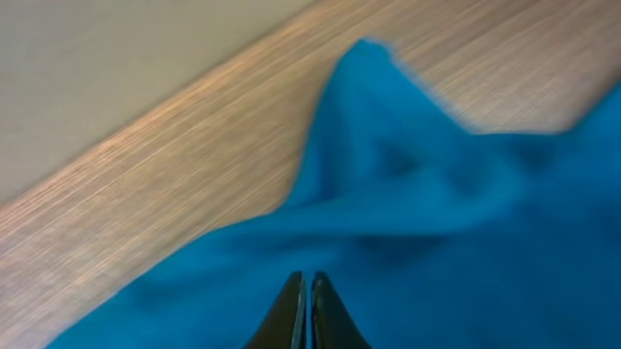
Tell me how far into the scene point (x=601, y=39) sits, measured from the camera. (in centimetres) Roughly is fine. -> 22 centimetres
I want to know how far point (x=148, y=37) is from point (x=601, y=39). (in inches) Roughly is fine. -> 12 inches
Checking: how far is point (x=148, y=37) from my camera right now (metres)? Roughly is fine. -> 0.19 metres
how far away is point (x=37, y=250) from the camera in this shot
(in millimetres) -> 185 millimetres
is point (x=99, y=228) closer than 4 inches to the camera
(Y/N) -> N
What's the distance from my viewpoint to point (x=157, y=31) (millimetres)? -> 193 millimetres
